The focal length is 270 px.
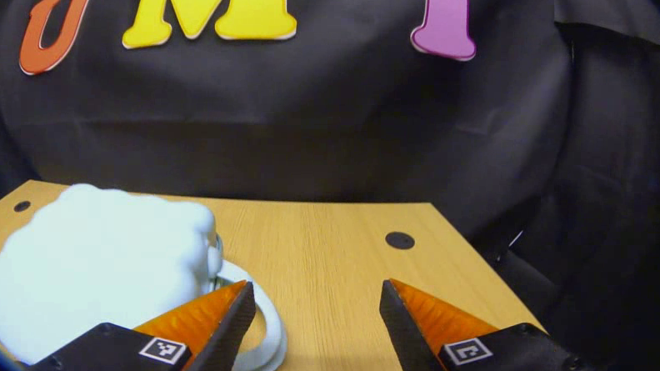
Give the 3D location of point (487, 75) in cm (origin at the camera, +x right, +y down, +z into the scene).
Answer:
(33.5, -25.9, 44.2)

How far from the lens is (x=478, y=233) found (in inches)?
23.72

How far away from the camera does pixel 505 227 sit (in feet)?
1.954

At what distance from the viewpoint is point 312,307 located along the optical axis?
29.2 cm

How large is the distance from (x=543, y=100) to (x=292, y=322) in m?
0.711

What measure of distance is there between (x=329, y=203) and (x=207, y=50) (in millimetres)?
408

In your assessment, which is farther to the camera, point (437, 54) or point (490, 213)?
point (490, 213)

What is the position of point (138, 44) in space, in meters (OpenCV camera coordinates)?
(-0.356, -0.292, 0.325)

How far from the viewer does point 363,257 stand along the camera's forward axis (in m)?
0.392

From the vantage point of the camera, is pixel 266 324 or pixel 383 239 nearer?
pixel 266 324

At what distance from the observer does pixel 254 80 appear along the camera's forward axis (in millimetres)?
404

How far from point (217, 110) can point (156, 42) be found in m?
0.201

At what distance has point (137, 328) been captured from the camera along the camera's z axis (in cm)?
7.2

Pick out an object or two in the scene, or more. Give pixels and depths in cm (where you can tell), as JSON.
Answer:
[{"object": "wooden table", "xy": [327, 263], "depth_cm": 37.2}, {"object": "closed suitcase", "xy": [94, 263]}]

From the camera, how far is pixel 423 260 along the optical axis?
392mm

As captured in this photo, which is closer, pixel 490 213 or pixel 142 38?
pixel 142 38

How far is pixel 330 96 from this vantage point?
1.429 ft

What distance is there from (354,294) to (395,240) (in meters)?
0.152
